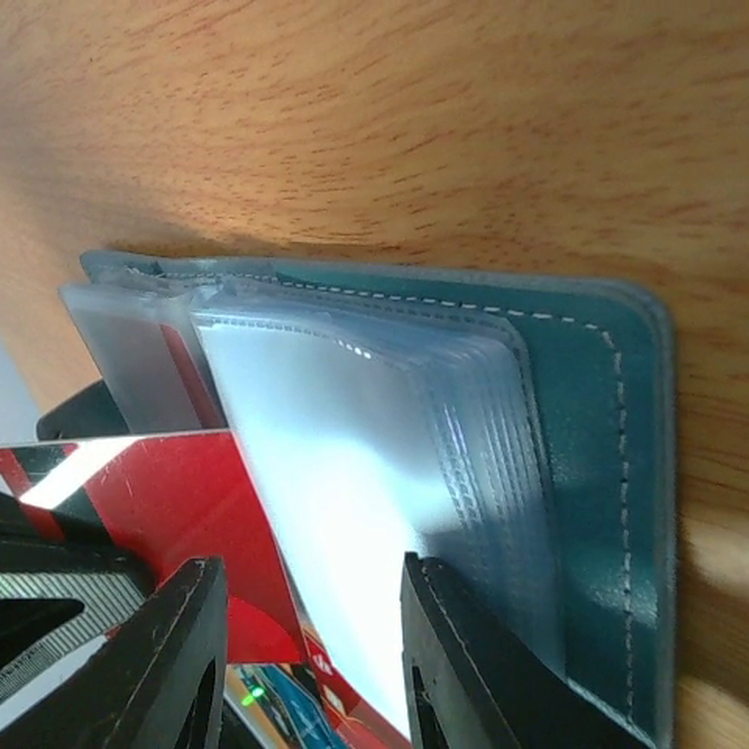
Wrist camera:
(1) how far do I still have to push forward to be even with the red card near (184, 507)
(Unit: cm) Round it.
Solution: approx. 4 cm
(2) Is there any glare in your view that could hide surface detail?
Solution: Yes, a bright white glare washes out part of the shiny plastic near the middle of the view.
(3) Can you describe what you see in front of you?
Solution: A teal holder with pale stitching lies open on a wood-grain surface, with a stack of clear plastic sleeves inside. A glossy, mostly red card with a colourful picture is at the lower left, and my dark gripper fingers reach in from the bottom.
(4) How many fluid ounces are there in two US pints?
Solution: 32 US fluid ounces
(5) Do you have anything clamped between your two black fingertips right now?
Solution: No, the fingertips look open with nothing clearly clamped between them, though I can't tell whether they are touching anything.
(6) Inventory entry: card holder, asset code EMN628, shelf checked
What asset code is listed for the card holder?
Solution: The asset code listed for the card holder is EMN628.
